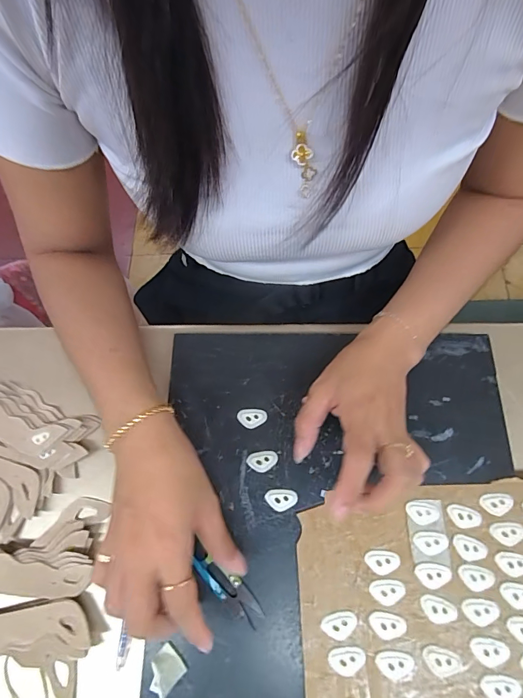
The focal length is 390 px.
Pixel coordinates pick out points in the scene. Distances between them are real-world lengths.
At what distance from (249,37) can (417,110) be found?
9.9 centimetres

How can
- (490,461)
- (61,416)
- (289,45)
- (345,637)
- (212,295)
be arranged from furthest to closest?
(212,295), (61,416), (490,461), (345,637), (289,45)

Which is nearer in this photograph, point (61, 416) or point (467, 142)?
point (467, 142)

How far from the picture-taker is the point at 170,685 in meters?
0.285

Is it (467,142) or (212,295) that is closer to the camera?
(467,142)

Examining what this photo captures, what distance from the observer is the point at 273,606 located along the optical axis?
0.301 metres

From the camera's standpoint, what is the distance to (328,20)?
0.181 meters

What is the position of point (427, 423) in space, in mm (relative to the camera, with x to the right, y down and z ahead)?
(148, 66, 347)

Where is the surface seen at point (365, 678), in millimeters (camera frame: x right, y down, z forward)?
(73, 232, 275)

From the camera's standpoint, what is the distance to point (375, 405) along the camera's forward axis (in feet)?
0.924

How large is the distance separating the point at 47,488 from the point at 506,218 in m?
0.468

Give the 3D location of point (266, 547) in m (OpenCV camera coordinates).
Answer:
(0.004, 0.161, 0.317)

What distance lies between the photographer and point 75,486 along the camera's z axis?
0.361 metres

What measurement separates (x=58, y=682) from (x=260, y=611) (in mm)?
172

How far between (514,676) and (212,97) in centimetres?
41.6

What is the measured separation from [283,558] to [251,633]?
5.7 cm

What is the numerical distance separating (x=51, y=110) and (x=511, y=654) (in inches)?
18.44

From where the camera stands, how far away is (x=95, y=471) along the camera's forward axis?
1.197ft

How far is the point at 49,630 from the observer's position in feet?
1.015

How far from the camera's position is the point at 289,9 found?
17.9 centimetres

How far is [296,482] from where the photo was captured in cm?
33.4

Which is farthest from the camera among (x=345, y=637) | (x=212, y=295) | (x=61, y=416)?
(x=212, y=295)

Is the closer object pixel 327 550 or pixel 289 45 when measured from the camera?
pixel 289 45
